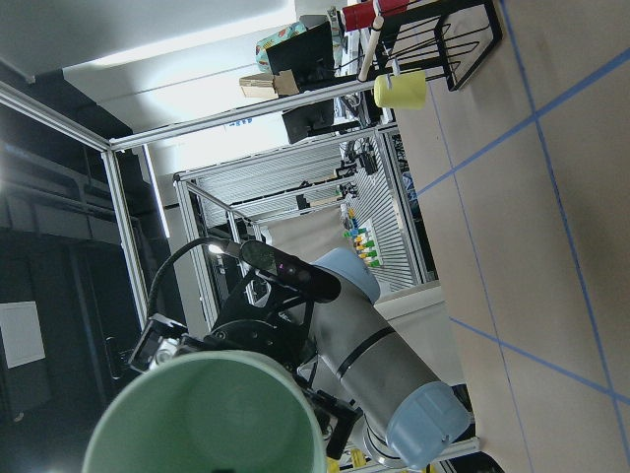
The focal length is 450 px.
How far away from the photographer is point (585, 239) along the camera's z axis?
0.598 metres

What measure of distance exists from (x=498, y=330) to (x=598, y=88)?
63.7 centimetres

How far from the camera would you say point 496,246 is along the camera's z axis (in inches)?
35.41

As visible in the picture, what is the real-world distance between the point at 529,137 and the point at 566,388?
42.1 cm

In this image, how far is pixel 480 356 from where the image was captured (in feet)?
3.902

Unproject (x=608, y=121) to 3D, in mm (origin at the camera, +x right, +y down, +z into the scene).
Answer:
(322, -124, 496)

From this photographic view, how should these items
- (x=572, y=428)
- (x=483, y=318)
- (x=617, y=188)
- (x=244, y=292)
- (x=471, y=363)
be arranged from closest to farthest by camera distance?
(x=244, y=292) → (x=617, y=188) → (x=572, y=428) → (x=483, y=318) → (x=471, y=363)

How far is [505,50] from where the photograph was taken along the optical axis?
26.58 inches

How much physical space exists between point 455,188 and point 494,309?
0.285 meters

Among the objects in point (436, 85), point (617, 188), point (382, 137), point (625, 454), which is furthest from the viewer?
point (382, 137)

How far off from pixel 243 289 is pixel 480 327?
919 mm

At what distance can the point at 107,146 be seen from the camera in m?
1.452

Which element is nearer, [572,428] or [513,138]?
[513,138]

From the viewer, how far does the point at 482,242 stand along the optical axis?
96.8cm

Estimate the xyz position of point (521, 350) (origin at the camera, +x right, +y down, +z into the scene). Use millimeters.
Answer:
(413, 231, 909)

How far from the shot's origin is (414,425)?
388 millimetres

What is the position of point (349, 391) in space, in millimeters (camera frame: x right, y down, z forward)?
(33, 150, 435)

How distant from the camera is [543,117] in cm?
61.9

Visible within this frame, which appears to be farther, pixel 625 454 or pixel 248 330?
pixel 625 454

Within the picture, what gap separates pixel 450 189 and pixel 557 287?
43.6 cm

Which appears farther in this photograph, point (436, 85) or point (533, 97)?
point (436, 85)

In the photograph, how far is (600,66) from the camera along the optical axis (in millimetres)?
486

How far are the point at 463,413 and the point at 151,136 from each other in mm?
1376
